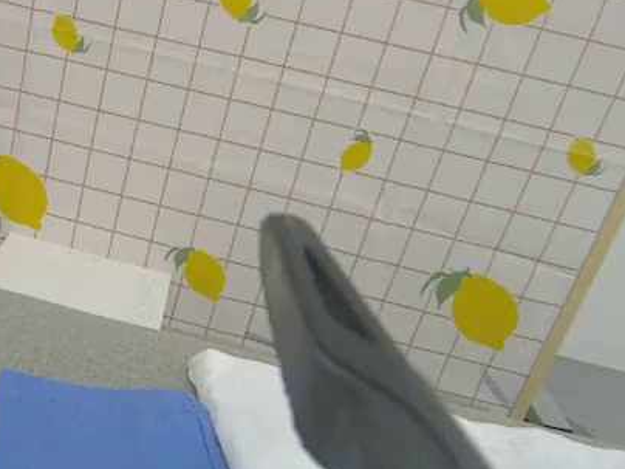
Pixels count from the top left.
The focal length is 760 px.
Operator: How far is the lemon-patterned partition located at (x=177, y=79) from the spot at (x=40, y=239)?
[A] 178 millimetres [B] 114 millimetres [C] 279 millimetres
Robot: C
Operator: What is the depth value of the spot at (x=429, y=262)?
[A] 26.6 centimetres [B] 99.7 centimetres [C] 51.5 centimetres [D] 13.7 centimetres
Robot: B
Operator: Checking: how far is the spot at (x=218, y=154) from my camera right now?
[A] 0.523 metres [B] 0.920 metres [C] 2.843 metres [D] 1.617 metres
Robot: B
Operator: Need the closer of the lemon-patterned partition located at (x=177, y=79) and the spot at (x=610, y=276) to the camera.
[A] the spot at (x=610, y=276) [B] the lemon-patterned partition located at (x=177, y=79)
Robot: B
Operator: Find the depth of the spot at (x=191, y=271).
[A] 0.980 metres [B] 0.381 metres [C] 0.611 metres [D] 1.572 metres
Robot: A
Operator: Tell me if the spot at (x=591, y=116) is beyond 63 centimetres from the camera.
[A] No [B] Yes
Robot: B
